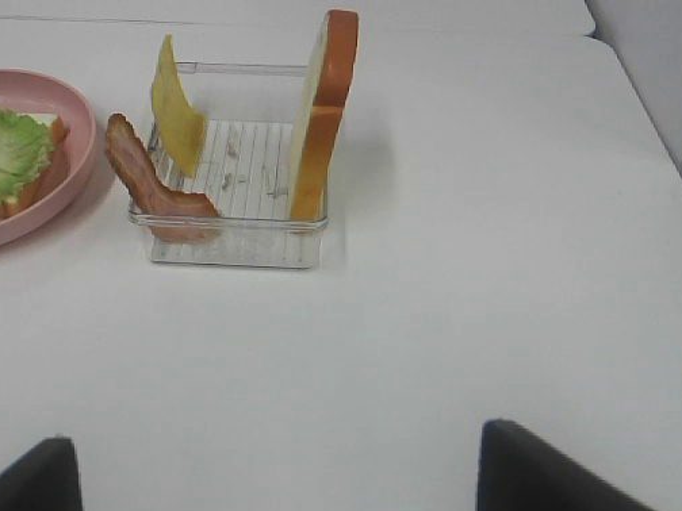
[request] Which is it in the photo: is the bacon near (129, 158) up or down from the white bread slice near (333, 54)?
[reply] down
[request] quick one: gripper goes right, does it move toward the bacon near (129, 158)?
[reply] no
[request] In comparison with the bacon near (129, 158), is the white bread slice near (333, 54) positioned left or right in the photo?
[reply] right
